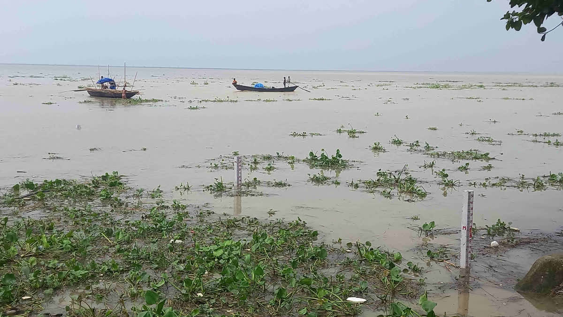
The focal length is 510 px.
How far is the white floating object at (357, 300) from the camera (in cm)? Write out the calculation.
Edge pixels: (346, 299), (366, 301)
Real size ≈ 18.9 cm
Size in pixels = √((366 − 346)² + (301 − 299)²) = 20 px
Distance from the camera = focal length × real size / size in pixels = 510 × 18.9 / 20 = 481.9 cm
